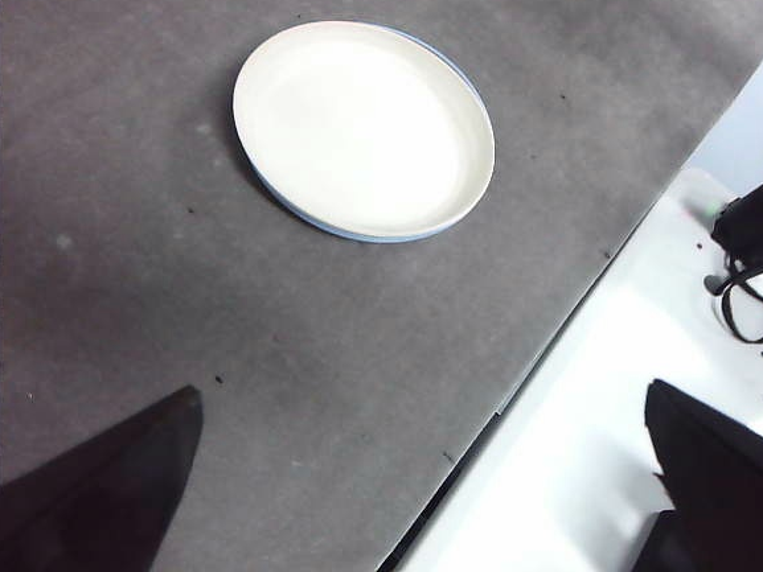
Q1. Are the gripper fingertips closer than 20cm to the white plate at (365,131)? (yes/no)
A1. no

